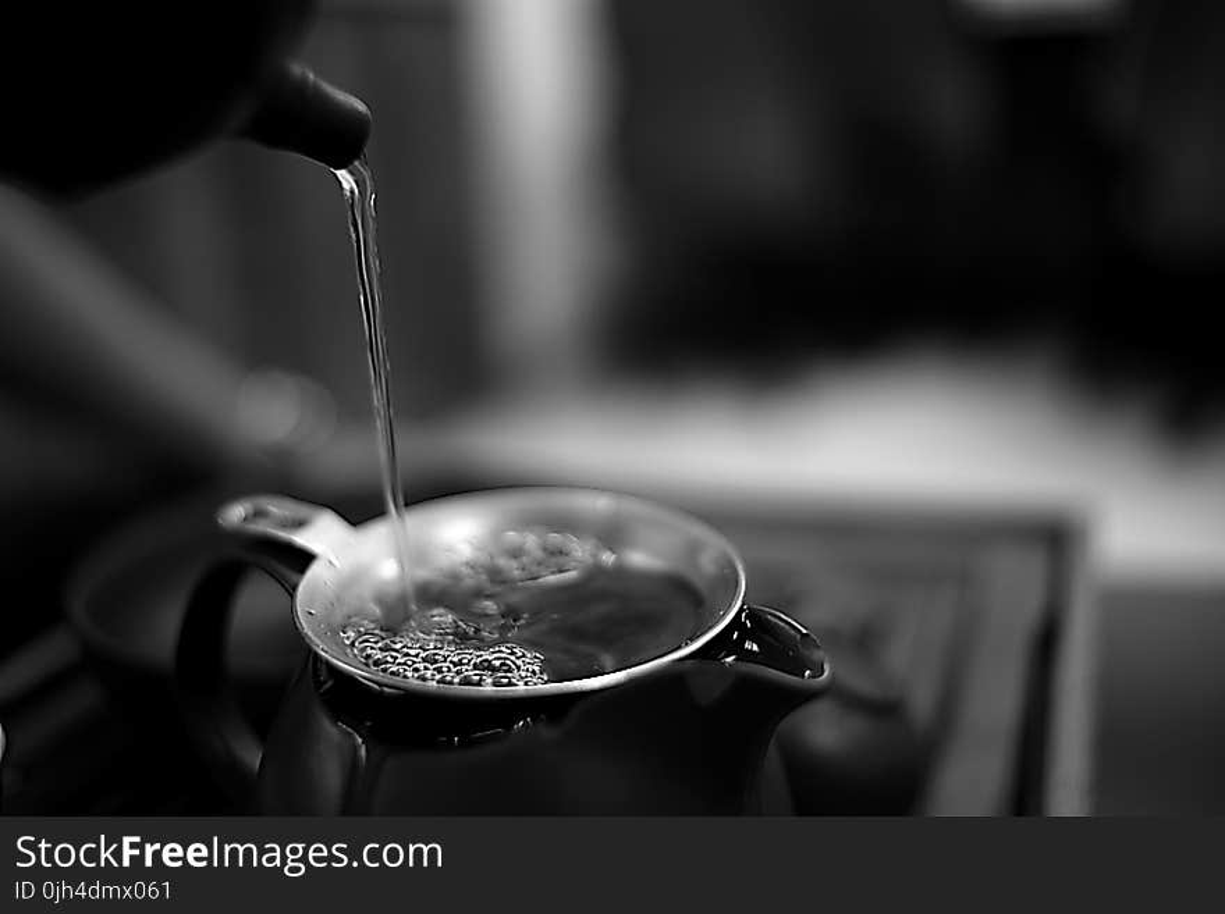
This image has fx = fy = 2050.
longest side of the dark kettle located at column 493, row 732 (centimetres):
11.6
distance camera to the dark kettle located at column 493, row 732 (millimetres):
359
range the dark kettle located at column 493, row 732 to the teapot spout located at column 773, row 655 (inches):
2.1
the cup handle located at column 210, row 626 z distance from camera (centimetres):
40.5
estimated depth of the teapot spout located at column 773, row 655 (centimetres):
36.9
